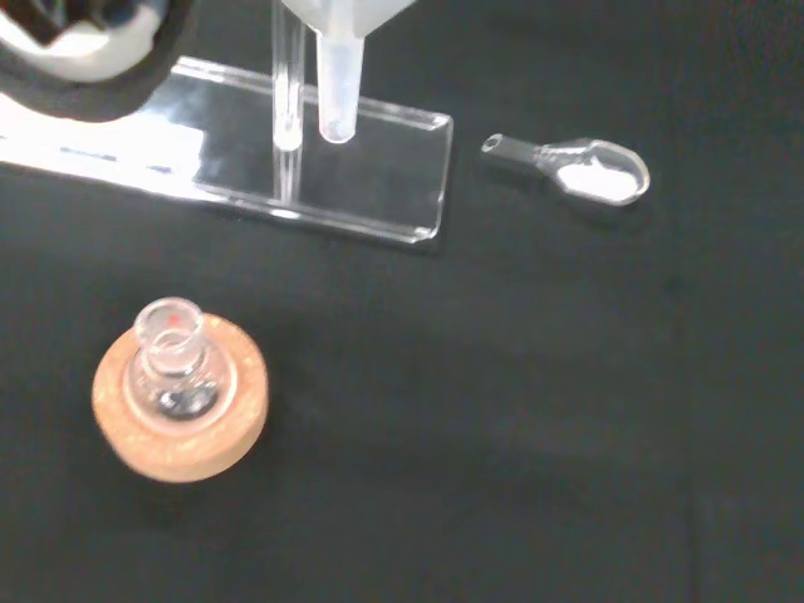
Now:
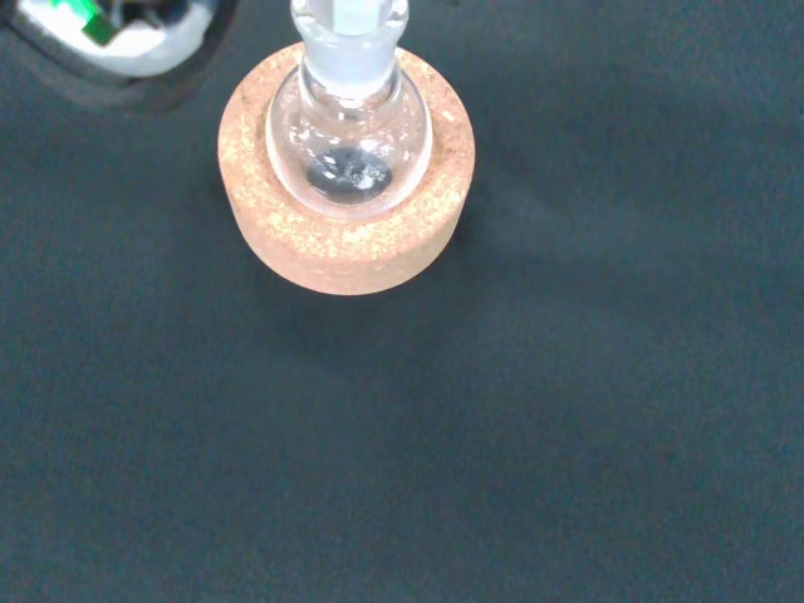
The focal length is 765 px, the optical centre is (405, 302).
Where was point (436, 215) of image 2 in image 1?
[240, 428]
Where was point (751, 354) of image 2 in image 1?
[458, 501]
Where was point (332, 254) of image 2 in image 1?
[169, 460]
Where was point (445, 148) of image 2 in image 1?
[246, 383]
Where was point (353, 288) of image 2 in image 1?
[188, 477]
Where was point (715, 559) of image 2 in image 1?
out of view
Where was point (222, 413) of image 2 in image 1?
[96, 574]
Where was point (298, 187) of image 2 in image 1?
[146, 416]
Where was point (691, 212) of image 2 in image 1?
[420, 406]
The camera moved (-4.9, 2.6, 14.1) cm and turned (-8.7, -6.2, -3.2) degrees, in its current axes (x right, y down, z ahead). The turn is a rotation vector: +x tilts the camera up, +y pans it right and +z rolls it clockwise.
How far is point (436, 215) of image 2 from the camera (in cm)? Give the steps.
Match in image 1: (240, 428)
Lens distortion: small
With the camera's turn undone = (240, 428) rotated by (8.7, 6.2, 3.2) degrees = (323, 303)
Disparity in x = 323 - 436 = -113 px
Pixels from centre = 323 - 405 = -82 px
Depth = (focal length * move right - pixels from centre * move ahead) / disparity = (765 * (-4.9) - (-82) * 14.1) / (-113) = (-3748.5 - (-1156.2)) / (-113) = -2592.3 / (-113) = 22.9 cm
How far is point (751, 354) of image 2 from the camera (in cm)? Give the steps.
Match in image 1: (458, 501)
Lens distortion: small
With the camera's turn undone = (458, 501) rotated by (8.7, 6.2, 3.2) degrees = (532, 387)
Disparity in x = 532 - 751 = -219 px
Pixels from centre = 532 - 405 = 127 px
Depth = (focal length * move right - pixels from centre * move ahead) / disparity = (765 * (-4.9) - 127 * 14.1) / (-219) = (-3748.5 - 1790.7) / (-219) = -5539.2 / (-219) = 25.3 cm
